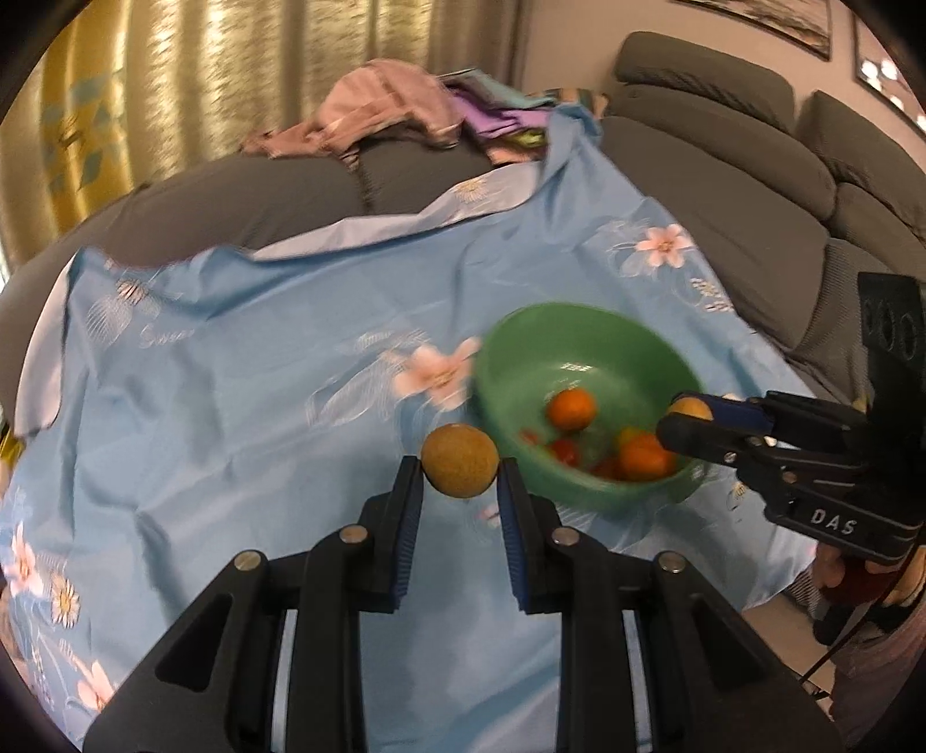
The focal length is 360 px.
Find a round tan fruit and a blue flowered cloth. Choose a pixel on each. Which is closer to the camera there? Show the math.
Round tan fruit: at (460, 468), depth: about 11.0 cm
Blue flowered cloth: at (261, 359), depth: about 35.2 cm
Depths: 11.0 < 35.2
Answer: round tan fruit
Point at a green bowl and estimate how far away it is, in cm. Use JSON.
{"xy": [521, 342], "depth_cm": 32.9}
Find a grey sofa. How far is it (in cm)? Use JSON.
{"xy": [724, 192], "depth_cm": 56.8}
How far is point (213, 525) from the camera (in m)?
0.222
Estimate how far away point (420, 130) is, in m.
0.510
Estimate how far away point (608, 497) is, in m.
0.199
